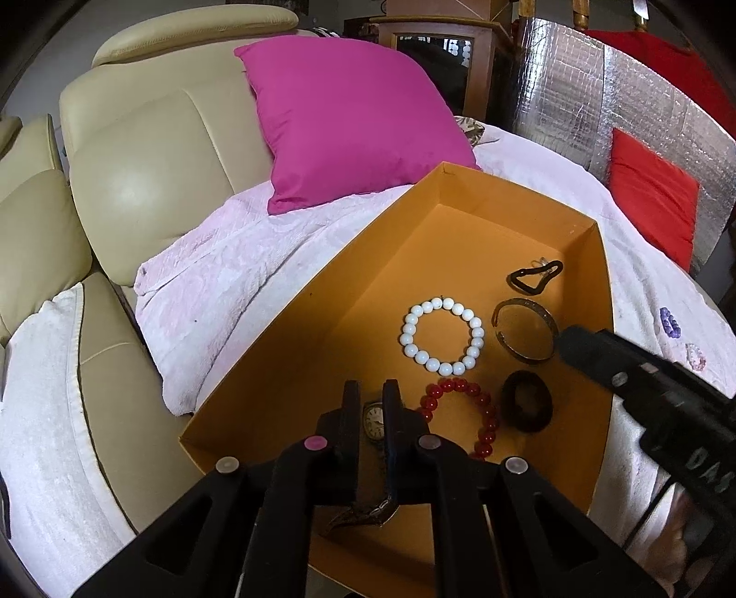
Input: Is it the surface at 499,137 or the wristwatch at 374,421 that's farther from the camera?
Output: The farther one is the surface at 499,137.
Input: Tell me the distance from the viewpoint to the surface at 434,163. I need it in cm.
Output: Close to 38.4 centimeters.
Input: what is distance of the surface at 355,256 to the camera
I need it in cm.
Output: Close to 20.2 centimeters.
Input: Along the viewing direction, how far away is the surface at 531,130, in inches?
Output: Around 29.5 inches.
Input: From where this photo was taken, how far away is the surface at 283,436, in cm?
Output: The depth is 15.9 centimeters.
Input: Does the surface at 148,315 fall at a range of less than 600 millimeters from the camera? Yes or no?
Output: yes
